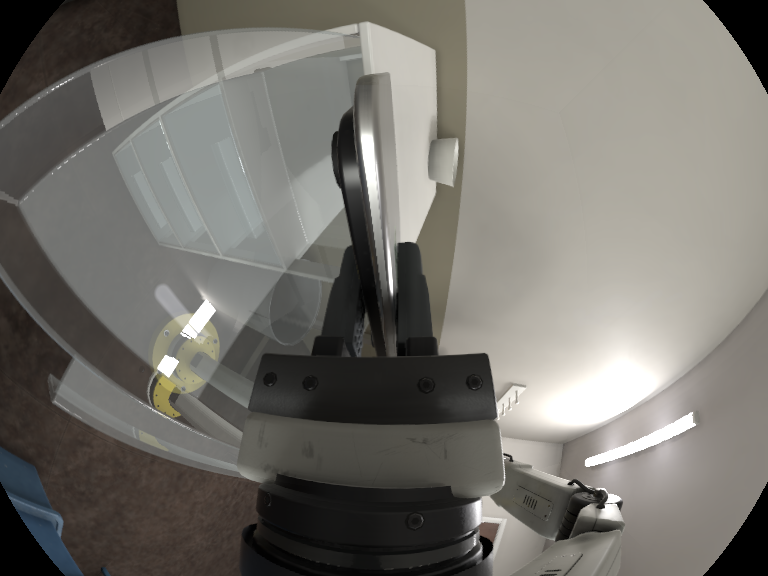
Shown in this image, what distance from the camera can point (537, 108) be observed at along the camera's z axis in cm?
41.3

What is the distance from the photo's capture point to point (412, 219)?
460 millimetres

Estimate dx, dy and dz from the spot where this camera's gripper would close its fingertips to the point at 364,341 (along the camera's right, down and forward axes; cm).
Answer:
(-10.0, 29.2, 118.5)

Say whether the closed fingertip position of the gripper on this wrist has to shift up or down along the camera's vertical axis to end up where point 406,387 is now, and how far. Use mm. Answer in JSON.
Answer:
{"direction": "down", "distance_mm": 42}

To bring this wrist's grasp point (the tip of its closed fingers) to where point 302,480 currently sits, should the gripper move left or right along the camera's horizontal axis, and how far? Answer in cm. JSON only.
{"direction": "left", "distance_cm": 1.7}

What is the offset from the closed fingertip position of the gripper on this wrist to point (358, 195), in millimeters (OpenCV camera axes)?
(-7, -11, -58)

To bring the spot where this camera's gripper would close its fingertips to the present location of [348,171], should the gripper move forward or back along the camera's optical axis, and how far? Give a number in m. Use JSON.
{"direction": "back", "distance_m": 0.063}

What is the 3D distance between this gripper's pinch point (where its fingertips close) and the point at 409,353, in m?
0.062

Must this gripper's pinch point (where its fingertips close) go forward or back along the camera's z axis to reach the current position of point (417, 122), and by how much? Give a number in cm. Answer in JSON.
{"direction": "forward", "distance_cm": 24.0}

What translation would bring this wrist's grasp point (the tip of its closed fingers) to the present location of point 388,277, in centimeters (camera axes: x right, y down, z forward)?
(0.2, 1.3, -5.0)

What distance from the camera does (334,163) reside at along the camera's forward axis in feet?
0.249

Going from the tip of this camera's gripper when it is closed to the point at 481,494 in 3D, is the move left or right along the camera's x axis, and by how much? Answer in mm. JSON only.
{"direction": "right", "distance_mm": 23}

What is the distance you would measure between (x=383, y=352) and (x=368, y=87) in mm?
124

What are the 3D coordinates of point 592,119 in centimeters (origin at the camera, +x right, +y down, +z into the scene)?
(47.7, -38.6, 36.5)

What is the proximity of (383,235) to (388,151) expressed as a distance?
3.5 cm

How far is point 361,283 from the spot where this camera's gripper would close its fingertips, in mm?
34

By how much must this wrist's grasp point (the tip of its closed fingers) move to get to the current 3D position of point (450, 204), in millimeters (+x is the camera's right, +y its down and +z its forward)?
(188, -219, 559)

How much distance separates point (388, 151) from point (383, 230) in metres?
0.034

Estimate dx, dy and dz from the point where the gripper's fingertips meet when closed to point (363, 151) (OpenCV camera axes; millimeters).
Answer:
(-4, -13, -78)

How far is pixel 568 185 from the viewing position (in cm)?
50.9
